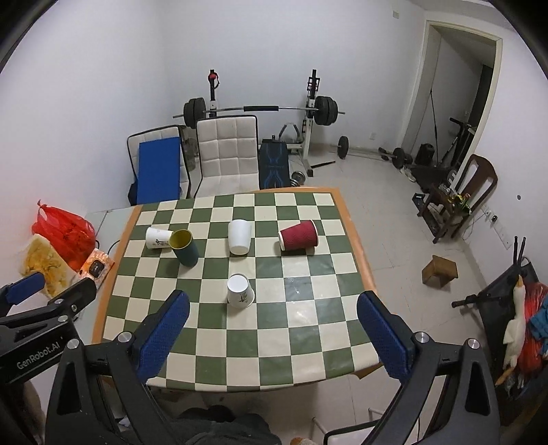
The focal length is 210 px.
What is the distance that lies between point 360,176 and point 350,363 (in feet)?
7.265

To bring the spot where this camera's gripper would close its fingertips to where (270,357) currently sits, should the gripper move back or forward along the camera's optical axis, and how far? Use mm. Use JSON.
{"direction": "forward", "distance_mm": 314}

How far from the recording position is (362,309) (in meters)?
0.110

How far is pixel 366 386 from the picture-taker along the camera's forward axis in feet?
2.847

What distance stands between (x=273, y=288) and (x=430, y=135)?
3457 millimetres

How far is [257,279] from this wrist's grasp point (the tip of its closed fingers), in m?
0.471

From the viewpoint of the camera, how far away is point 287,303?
541 millimetres

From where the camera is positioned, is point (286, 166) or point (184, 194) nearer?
point (184, 194)

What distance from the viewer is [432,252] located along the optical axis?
5.041 ft

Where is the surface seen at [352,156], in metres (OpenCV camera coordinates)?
(1.071, -1.000, 2.540)

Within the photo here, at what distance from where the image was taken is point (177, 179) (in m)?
1.159

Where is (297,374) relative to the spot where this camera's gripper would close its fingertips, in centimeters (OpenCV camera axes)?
(5.8, 30.2, 28.5)

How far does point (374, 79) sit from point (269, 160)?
66.40 inches

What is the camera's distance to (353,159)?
2.498 m

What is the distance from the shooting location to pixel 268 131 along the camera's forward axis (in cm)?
225.5

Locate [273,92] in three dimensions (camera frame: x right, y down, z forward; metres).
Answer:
(0.011, -1.493, 1.904)

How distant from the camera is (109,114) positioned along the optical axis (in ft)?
2.635

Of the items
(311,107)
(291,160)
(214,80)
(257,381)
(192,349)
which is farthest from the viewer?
(291,160)

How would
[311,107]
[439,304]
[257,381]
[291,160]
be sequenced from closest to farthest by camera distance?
[257,381] → [439,304] → [311,107] → [291,160]

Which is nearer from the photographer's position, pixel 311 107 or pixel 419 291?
pixel 419 291

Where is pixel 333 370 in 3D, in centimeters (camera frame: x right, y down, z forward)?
(14.9, 33.9, 41.7)

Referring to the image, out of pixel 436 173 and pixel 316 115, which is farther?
pixel 436 173

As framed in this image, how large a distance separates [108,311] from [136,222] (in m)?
0.375

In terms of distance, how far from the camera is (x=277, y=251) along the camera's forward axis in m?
0.650

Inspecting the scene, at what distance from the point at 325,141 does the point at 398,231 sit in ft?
4.870

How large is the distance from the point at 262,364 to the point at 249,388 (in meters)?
0.072

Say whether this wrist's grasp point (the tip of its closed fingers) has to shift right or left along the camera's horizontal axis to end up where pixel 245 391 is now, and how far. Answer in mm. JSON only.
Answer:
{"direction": "left", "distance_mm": 64}
